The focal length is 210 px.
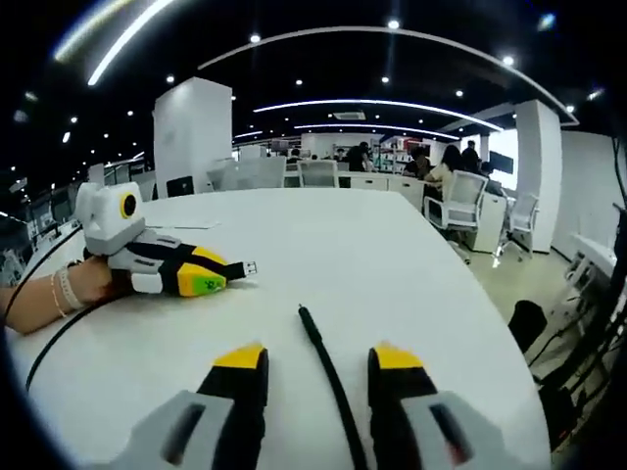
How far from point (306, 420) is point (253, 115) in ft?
21.005

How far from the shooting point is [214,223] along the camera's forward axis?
0.422m

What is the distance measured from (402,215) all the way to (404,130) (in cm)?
633.5

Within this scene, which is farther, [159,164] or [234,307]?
[159,164]

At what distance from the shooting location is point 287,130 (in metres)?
5.434

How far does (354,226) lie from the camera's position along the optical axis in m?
0.375

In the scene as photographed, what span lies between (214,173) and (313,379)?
287.1 cm

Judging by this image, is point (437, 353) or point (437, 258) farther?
point (437, 258)

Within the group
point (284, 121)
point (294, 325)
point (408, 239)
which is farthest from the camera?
point (284, 121)

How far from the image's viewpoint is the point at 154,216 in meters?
0.576

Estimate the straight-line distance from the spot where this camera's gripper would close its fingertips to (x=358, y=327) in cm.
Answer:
2.8

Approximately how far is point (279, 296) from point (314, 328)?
61 mm

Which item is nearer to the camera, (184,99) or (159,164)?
(184,99)

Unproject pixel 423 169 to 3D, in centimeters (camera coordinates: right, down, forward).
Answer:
(157.8, -117.9, 256.5)

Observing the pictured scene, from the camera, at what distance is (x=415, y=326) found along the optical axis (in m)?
0.141

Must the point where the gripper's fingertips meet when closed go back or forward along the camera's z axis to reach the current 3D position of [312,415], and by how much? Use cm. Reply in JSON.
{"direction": "back", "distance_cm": 4.5}

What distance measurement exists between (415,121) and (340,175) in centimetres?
496.1

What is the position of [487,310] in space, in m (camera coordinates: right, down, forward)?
(0.164, 0.058, 0.140)

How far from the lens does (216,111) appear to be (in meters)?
2.549

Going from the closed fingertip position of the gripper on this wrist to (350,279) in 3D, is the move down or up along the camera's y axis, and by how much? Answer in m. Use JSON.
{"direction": "up", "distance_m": 0.025}

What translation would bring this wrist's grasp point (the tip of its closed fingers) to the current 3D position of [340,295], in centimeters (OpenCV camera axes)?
(1.1, -1.4, 5.8)

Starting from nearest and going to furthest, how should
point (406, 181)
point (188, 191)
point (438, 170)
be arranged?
point (438, 170), point (406, 181), point (188, 191)

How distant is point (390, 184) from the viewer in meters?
2.033

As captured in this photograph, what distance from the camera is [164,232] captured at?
0.392m

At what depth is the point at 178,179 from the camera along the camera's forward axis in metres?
2.285

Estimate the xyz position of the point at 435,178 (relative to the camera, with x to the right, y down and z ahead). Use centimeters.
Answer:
(122.2, -73.3, 176.5)

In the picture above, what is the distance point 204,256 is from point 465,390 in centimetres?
25.4
